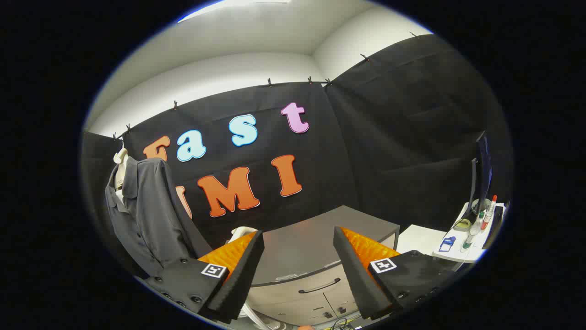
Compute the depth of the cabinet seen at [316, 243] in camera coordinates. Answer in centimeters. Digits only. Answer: 39
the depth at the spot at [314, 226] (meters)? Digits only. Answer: 0.50
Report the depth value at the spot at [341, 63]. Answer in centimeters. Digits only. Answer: 158
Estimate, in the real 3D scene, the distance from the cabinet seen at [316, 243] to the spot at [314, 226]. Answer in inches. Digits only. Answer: 5
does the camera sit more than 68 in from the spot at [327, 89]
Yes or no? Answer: No
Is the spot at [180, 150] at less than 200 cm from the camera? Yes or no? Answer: Yes
